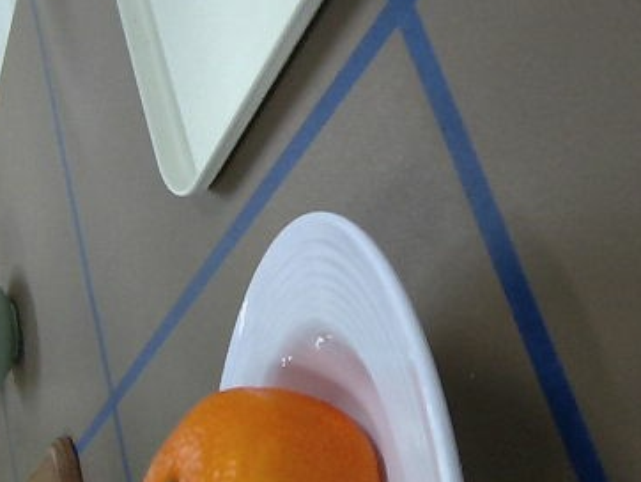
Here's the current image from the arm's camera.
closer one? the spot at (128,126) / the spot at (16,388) The spot at (128,126), by the look of it.
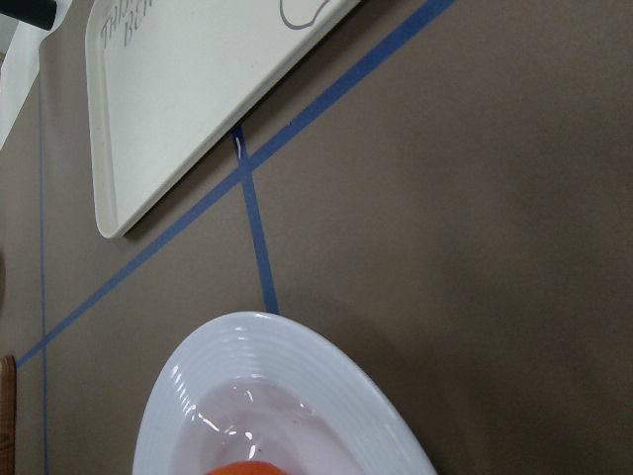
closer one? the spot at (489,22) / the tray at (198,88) The spot at (489,22), by the look of it.
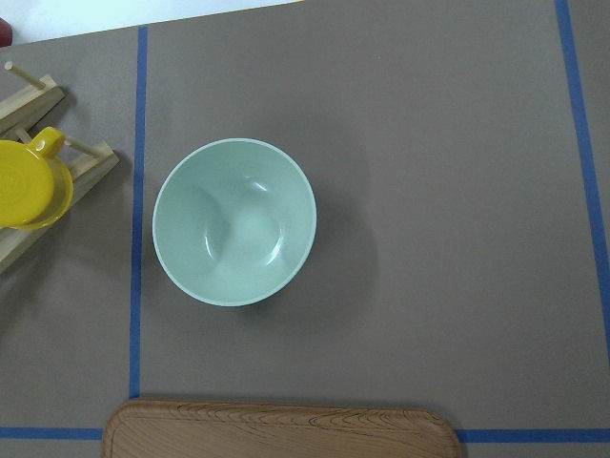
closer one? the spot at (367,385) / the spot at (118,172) The spot at (367,385), by the look of it.
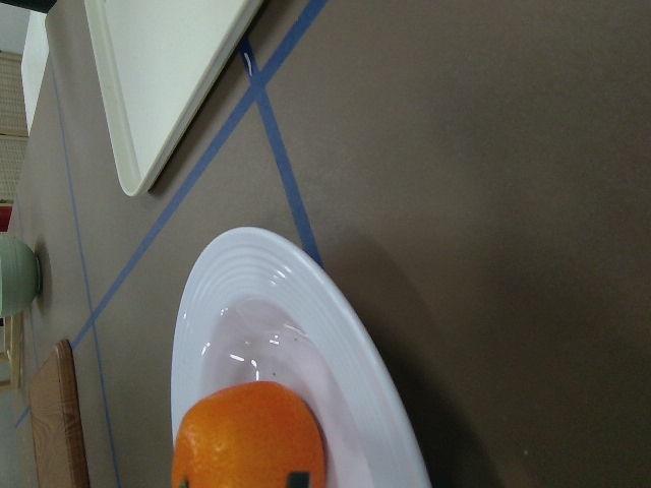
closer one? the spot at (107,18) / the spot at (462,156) The spot at (462,156), by the look of it.
